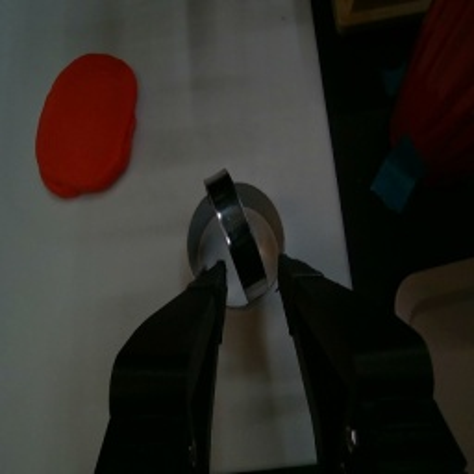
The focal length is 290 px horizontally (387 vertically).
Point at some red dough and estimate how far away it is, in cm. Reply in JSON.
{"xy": [87, 123], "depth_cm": 21.0}
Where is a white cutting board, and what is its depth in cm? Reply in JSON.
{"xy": [112, 278], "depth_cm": 19.5}
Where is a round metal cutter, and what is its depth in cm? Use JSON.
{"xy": [237, 226], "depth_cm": 13.1}
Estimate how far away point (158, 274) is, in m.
0.19
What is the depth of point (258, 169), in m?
0.20
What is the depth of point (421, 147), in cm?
18.5
